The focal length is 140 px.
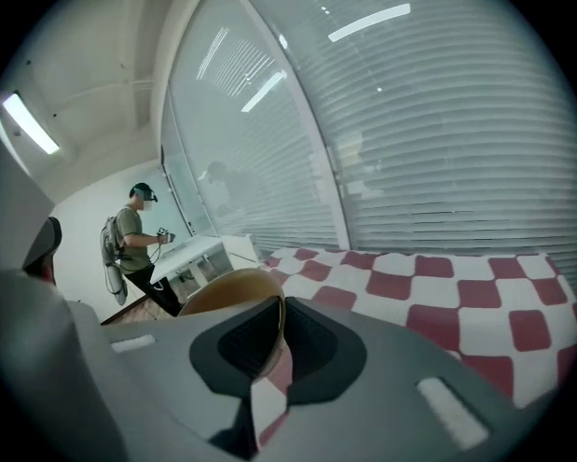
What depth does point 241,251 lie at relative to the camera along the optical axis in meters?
0.61

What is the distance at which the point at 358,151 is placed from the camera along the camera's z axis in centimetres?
27.4

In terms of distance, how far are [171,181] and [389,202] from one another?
3.23 m

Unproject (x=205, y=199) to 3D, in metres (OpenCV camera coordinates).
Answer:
(-0.635, -0.242, 0.973)

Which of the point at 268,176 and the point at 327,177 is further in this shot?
the point at 268,176

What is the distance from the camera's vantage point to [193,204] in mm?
1269

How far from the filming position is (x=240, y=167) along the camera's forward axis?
548 millimetres

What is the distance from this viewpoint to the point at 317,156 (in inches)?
12.72

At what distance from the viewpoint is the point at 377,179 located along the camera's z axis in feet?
0.91

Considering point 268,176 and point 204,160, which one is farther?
point 204,160

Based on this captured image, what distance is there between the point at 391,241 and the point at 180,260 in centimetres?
118.1

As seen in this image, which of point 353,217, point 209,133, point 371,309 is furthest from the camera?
point 209,133

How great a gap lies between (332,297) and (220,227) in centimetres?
97.6

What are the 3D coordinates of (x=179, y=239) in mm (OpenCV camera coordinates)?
(-2124, 169, 2340)

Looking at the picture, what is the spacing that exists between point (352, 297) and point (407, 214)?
221 mm

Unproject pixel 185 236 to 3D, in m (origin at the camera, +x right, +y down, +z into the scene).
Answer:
(-2.029, 0.116, 2.428)

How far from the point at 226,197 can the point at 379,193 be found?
0.72m

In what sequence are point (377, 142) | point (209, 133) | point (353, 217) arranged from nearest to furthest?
1. point (377, 142)
2. point (353, 217)
3. point (209, 133)

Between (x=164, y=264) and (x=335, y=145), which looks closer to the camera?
(x=335, y=145)

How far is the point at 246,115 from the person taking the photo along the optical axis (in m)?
0.40

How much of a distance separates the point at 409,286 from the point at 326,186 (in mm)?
286

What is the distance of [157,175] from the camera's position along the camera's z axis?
6.559ft

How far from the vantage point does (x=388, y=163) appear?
247 millimetres
